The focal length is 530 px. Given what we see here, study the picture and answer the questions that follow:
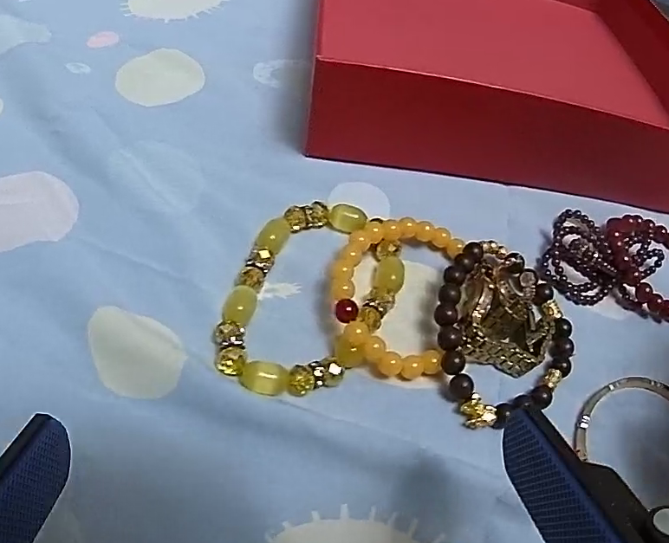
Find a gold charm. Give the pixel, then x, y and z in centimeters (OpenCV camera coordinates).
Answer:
(507, 336), at (5.9, 2.2, 17.6)

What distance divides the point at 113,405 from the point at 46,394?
0.073 ft

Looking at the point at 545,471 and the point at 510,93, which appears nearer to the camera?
the point at 545,471

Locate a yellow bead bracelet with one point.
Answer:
[273, 301]

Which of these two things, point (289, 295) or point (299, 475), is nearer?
point (299, 475)

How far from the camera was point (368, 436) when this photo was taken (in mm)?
154

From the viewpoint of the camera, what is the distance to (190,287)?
0.576 ft

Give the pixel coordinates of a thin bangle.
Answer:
(641,431)

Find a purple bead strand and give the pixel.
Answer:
(585,258)

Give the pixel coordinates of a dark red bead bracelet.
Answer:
(659, 267)

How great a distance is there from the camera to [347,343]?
6.53 inches

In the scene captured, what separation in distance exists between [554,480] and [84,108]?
237 millimetres

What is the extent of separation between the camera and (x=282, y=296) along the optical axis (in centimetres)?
17.9

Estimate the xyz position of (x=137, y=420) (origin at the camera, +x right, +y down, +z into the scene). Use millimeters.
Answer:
(-57, 44, 145)

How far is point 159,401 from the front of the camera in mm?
150

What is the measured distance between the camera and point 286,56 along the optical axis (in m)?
0.27

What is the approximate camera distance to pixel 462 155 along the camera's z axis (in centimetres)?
21.5

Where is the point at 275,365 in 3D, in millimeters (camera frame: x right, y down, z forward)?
(-18, 28, 159)

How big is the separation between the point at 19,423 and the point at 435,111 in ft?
0.60

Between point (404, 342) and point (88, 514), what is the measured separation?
11.2cm

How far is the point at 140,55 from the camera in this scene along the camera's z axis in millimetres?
252

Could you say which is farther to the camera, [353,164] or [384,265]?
[353,164]

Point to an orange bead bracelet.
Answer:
[383, 299]
